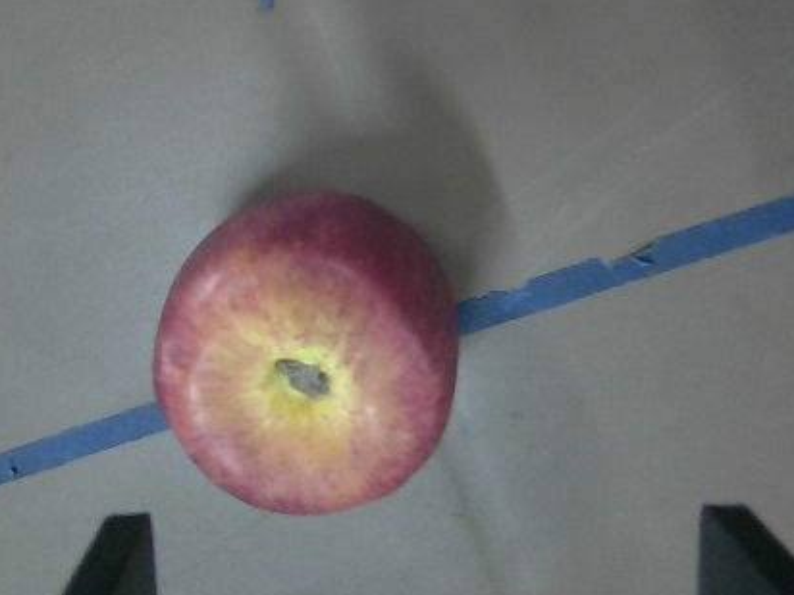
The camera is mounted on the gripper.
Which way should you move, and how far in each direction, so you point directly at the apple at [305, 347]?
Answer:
2.3cm left, 2.5cm up.
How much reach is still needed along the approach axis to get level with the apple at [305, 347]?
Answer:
3.6cm.
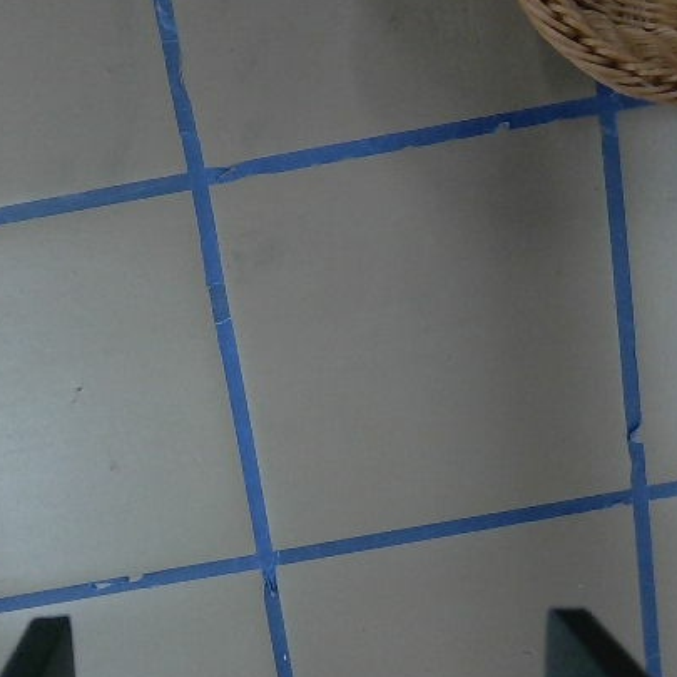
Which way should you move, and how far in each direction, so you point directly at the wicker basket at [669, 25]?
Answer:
21.3cm right, 20.7cm up.
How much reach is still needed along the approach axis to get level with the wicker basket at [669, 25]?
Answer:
28.1cm.
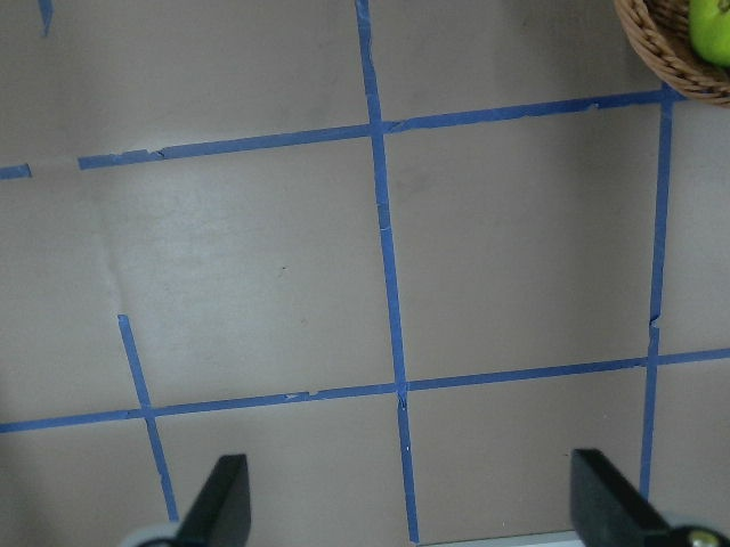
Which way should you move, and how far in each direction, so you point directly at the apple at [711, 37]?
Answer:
22.2cm right, 19.9cm up.
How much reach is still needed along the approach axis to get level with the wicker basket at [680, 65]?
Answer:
21.5cm.
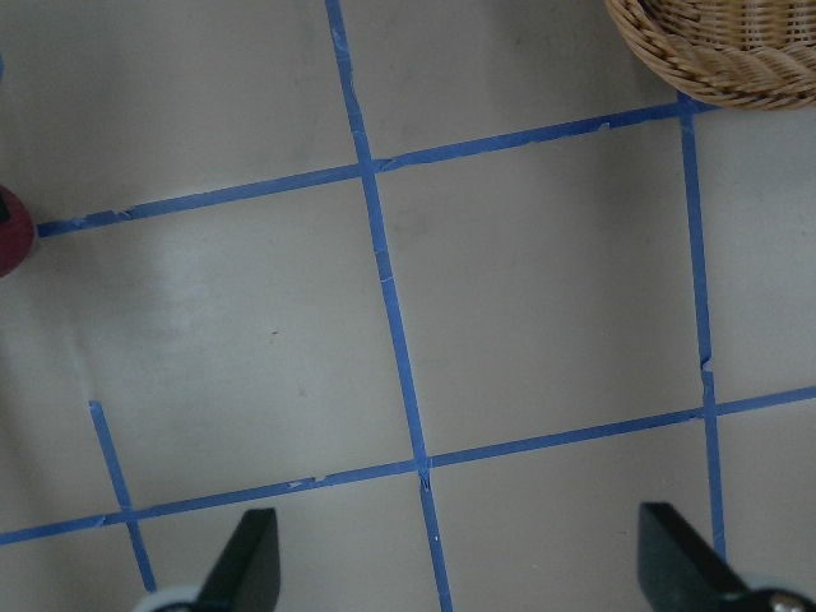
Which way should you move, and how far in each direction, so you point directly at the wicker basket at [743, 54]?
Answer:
21.2cm right, 20.4cm up.
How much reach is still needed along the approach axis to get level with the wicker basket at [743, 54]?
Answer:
26.4cm.
